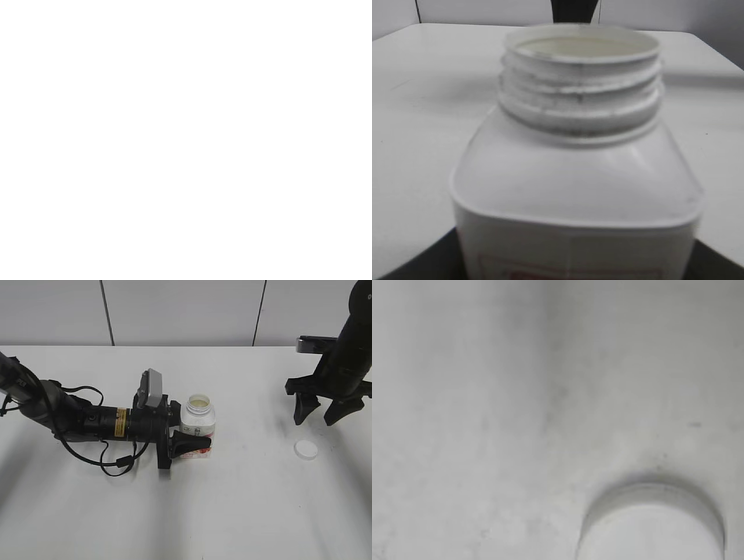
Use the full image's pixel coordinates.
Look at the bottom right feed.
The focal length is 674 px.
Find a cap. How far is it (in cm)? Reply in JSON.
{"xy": [651, 555], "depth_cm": 17.2}
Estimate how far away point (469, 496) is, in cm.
18.0
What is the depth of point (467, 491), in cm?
17.9
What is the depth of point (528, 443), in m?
0.174
